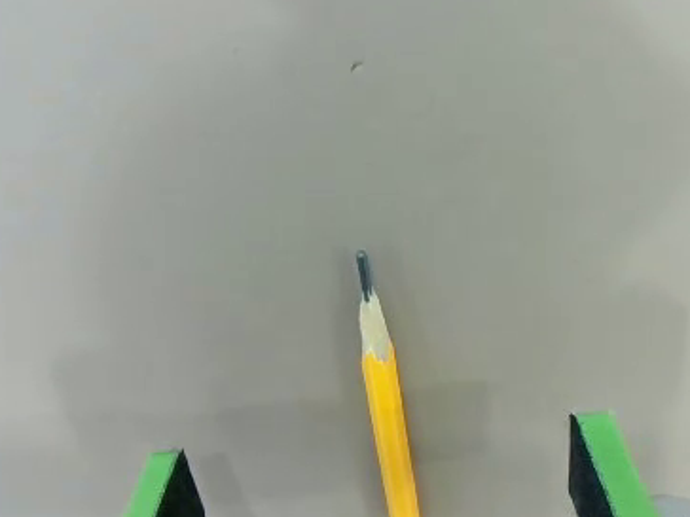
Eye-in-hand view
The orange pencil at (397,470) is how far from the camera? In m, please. Around 0.163 m.
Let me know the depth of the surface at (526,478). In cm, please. Around 17.1 cm.
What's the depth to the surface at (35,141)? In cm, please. Around 14.2 cm.
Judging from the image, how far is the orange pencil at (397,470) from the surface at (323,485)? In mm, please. Around 23 mm.
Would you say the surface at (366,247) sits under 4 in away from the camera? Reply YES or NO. NO.
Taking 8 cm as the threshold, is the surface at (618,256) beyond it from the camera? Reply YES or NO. YES.
